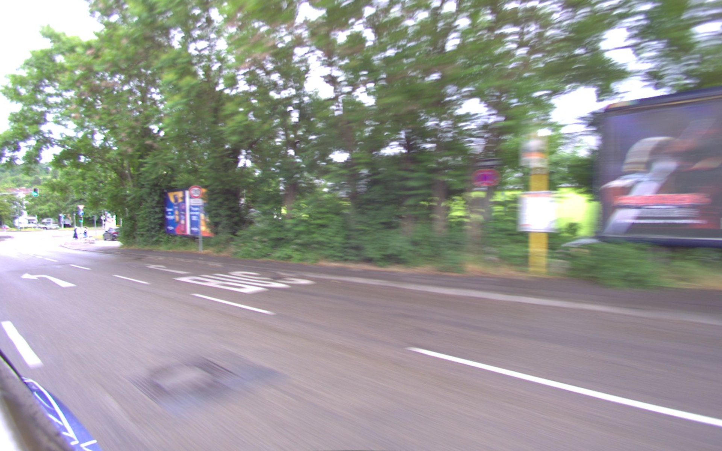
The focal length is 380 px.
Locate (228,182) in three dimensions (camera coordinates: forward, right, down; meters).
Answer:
(16.04, -5.41, -1.76)

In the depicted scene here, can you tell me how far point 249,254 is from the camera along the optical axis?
15.1 meters

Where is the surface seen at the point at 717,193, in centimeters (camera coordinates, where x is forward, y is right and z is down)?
(674, 651, -54)

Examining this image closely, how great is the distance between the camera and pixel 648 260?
7.42 m

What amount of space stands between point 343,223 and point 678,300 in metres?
8.35

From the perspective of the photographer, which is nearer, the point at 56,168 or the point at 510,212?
the point at 510,212

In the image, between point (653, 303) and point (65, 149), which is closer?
point (653, 303)

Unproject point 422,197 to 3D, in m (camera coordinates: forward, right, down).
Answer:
(10.11, 1.82, -0.71)

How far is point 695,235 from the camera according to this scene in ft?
22.9

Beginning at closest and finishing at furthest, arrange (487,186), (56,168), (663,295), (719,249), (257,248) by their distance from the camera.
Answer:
(663,295) → (719,249) → (487,186) → (257,248) → (56,168)

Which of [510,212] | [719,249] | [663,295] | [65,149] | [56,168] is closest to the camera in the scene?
[663,295]

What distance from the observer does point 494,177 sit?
902 centimetres

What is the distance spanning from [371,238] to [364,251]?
0.89 m

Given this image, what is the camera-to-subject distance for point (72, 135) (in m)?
22.7

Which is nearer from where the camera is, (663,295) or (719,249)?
(663,295)

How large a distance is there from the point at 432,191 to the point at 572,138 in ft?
12.1

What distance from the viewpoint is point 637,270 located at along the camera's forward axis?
678 centimetres

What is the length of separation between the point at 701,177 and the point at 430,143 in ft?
21.0

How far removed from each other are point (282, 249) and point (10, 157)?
69.6ft

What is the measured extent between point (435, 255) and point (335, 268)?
3.03m

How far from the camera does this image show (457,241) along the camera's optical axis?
9.72 metres

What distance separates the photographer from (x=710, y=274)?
663 cm

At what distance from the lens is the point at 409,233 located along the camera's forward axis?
35.0 feet
